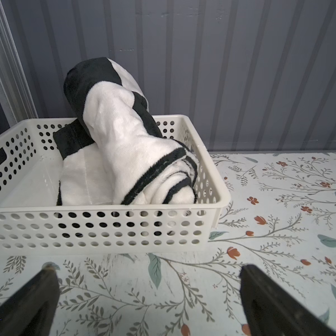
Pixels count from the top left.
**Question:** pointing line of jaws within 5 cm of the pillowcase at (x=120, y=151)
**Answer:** yes

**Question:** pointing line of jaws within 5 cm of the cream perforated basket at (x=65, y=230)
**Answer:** no

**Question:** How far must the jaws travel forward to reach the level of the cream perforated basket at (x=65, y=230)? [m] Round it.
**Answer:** roughly 0.09 m

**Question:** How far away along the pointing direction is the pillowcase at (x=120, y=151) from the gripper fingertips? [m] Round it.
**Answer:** roughly 0.11 m

